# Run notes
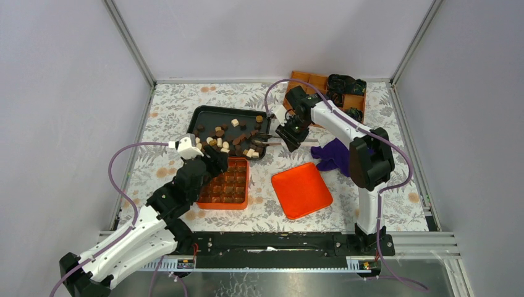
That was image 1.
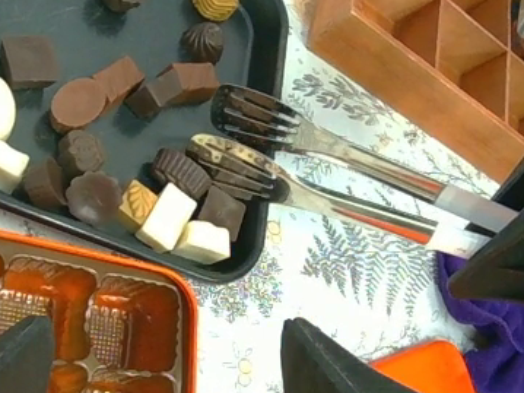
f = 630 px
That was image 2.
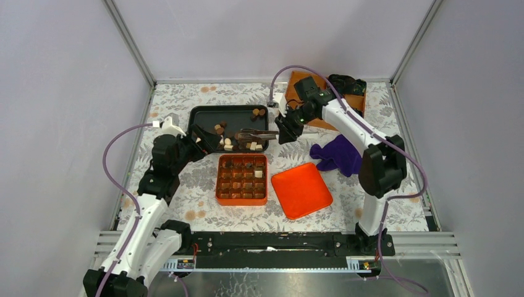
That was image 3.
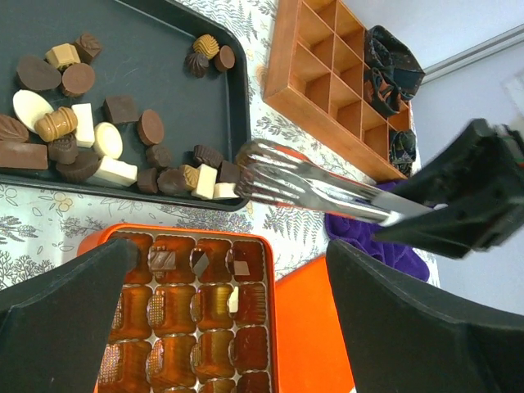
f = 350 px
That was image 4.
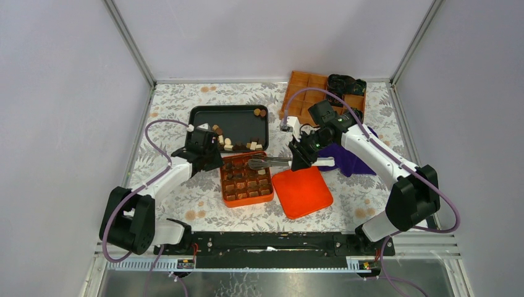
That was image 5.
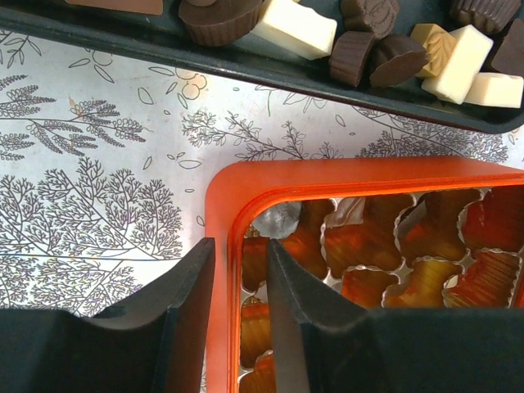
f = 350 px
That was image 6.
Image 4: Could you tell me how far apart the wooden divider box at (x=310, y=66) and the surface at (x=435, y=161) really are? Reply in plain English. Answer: A string stretched from the wooden divider box at (x=310, y=66) to the surface at (x=435, y=161) would measure 292 millimetres.
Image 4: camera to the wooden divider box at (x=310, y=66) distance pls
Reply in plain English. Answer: The z-distance from the camera to the wooden divider box at (x=310, y=66) is 551 millimetres.
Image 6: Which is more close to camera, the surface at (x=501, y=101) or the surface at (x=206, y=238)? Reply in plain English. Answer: Of the surface at (x=206, y=238) and the surface at (x=501, y=101), the one nearer the lens is the surface at (x=206, y=238).
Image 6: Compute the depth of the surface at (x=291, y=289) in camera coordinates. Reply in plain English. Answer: Along the camera's viewing axis, the surface at (x=291, y=289) is 89 millimetres out.
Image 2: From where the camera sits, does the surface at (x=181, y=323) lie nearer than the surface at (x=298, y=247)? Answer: Yes
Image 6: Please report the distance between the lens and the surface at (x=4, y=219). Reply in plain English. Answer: The camera is separated from the surface at (x=4, y=219) by 157 millimetres.
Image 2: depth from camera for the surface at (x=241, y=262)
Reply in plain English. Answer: The surface at (x=241, y=262) sits 364 millimetres from the camera.
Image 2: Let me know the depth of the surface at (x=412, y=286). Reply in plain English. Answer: Measured from the camera, the surface at (x=412, y=286) is 483 millimetres away.
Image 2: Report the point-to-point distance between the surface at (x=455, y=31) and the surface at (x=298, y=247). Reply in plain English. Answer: Measured in 3D, the distance from the surface at (x=455, y=31) to the surface at (x=298, y=247) is 267 millimetres.
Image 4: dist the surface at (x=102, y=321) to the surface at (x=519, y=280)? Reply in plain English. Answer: The real-world distance between the surface at (x=102, y=321) and the surface at (x=519, y=280) is approximately 868 millimetres.
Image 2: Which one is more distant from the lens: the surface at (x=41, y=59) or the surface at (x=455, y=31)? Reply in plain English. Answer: Between the surface at (x=41, y=59) and the surface at (x=455, y=31), the greater distance from the camera belongs to the surface at (x=455, y=31).
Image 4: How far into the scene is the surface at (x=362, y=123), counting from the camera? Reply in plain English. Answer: The estimated depth of the surface at (x=362, y=123) from the camera is 649 millimetres.
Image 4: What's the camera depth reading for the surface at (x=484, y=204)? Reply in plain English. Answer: The distance from the camera to the surface at (x=484, y=204) is 274 millimetres.
